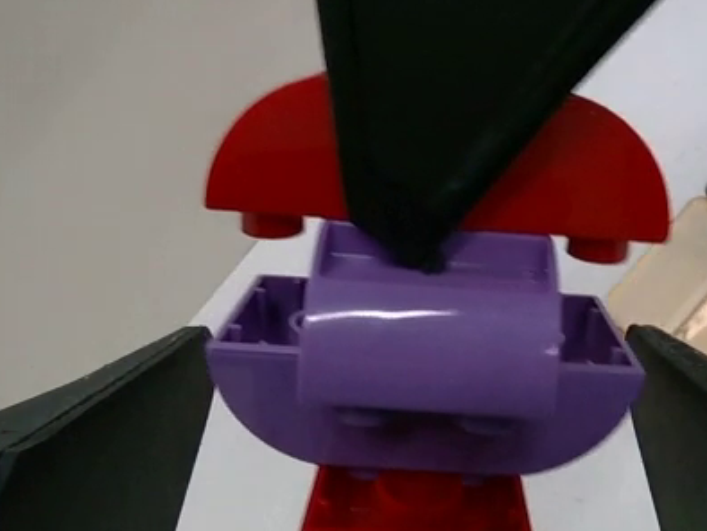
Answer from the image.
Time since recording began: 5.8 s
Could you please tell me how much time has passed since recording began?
5.8 s
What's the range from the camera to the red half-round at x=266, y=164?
95mm
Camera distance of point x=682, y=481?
109mm
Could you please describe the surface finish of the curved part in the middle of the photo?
It is smooth and glossy, with a bright streak of reflected light across it.
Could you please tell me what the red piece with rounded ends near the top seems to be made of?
It seems to be made of hard plastic.
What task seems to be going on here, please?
Assembling toy building blocks
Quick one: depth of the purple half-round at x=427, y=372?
84mm
